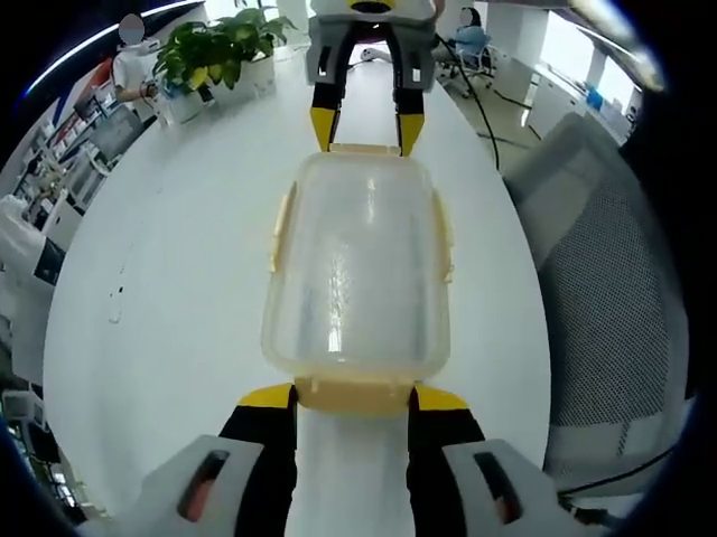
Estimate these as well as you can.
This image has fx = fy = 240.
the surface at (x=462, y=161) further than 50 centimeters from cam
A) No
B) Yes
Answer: A
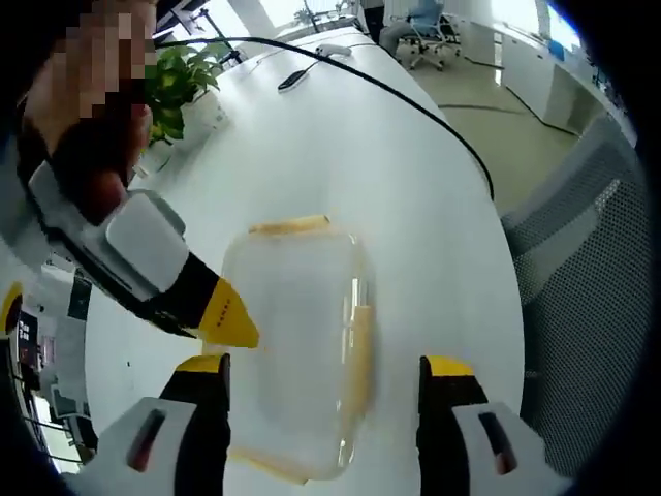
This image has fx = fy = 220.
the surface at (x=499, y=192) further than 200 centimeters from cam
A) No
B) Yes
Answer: A
